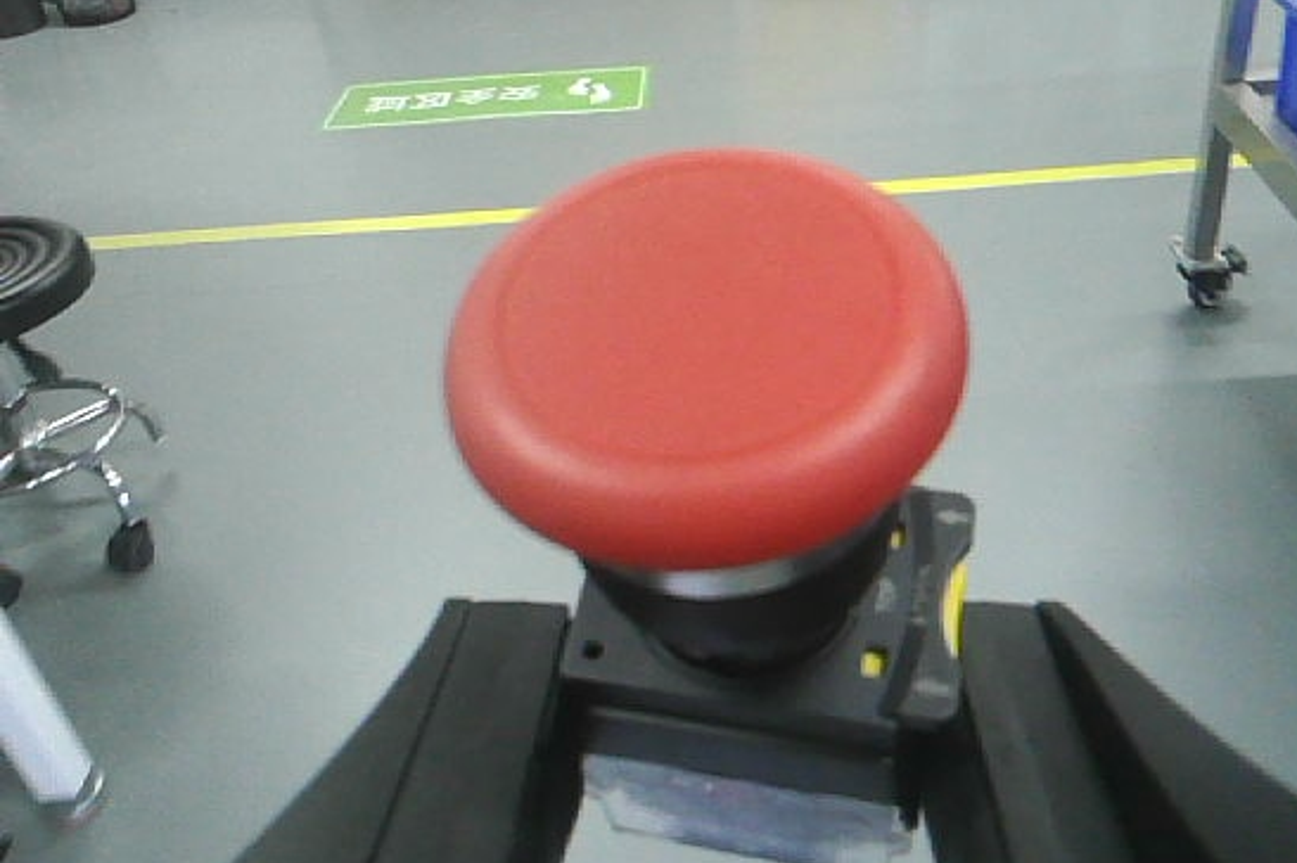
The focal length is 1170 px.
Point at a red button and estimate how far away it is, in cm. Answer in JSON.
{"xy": [710, 356], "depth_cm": 8.8}
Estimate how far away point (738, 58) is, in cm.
302.8
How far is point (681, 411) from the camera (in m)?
0.085
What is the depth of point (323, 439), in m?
1.834
